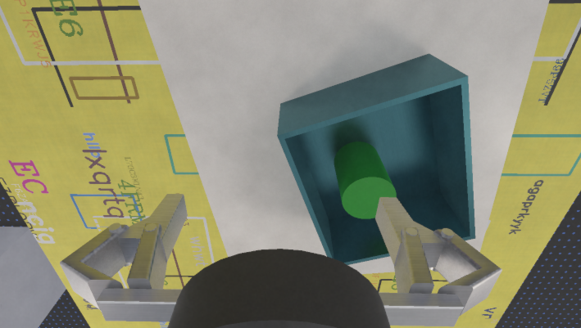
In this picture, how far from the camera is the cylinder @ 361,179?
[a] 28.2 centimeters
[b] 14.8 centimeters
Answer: a
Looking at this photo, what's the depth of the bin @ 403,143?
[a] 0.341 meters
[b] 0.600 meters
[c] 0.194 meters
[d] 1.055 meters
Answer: a
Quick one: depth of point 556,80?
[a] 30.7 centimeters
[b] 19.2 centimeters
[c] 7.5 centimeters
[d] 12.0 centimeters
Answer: a
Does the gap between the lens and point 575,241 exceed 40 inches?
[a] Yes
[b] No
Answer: a
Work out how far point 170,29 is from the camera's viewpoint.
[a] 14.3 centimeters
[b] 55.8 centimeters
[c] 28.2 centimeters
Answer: c
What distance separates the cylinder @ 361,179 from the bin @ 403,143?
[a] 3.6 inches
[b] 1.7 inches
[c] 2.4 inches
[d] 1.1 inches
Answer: a
